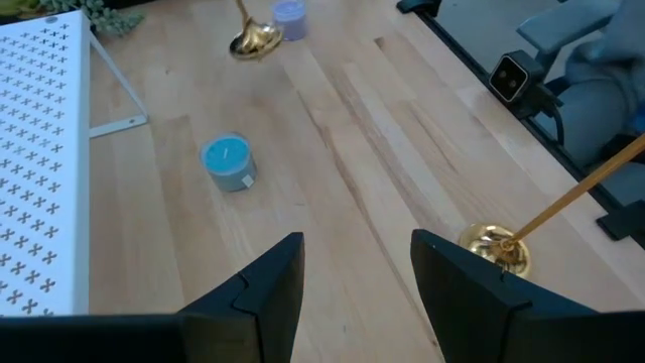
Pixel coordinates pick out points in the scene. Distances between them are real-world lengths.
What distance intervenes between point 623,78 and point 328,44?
0.638 meters

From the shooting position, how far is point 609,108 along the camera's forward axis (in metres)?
0.664

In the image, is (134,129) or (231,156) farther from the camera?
(134,129)

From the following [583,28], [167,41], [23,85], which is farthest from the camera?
[583,28]

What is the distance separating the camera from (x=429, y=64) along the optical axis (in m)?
0.455

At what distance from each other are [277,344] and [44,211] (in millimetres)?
199

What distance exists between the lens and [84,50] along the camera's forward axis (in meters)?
0.277

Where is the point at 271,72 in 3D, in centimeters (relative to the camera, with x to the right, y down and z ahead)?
(-7.5, -15.7, 45.3)

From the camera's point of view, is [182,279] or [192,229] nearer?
[182,279]

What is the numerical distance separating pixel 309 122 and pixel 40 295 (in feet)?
0.990

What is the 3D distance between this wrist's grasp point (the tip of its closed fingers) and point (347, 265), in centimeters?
21.1

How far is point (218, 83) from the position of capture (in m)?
0.445

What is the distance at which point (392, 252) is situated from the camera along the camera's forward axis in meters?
0.318

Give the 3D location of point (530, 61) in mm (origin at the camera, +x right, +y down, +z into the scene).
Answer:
(238, -144, 375)

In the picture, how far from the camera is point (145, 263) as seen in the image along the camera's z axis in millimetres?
317

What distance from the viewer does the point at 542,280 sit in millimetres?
301

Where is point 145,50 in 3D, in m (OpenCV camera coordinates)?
(-0.269, -0.201, 0.484)

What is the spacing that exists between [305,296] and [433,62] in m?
0.361

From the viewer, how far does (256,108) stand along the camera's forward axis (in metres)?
0.419

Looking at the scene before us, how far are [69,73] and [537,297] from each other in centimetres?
33.1

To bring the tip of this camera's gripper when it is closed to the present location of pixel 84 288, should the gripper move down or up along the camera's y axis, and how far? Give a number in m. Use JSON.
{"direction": "down", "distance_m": 0.038}

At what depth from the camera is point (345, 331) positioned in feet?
0.928

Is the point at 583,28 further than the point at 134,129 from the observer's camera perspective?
Yes

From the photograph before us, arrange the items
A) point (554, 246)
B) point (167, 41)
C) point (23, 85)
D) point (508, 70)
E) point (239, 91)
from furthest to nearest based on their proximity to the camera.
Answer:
point (167, 41)
point (239, 91)
point (508, 70)
point (554, 246)
point (23, 85)

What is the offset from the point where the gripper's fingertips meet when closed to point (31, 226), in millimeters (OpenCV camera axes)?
(-182, 5, 79)

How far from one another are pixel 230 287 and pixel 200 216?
0.974ft

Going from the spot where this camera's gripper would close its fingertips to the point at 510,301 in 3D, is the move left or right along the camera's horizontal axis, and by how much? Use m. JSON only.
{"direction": "right", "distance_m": 0.025}
